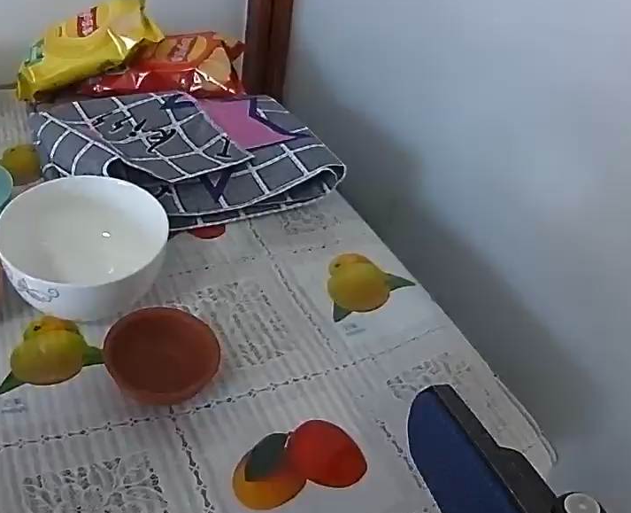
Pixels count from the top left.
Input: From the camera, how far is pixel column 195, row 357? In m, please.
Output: 0.329 m.
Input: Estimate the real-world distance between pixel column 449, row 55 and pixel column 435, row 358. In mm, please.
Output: 319 mm.
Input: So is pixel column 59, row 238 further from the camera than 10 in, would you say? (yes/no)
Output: Yes.
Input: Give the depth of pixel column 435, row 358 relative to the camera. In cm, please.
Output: 40.4 cm.
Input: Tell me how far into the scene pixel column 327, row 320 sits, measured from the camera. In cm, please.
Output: 41.3 cm.
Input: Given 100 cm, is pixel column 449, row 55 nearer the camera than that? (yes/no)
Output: Yes.
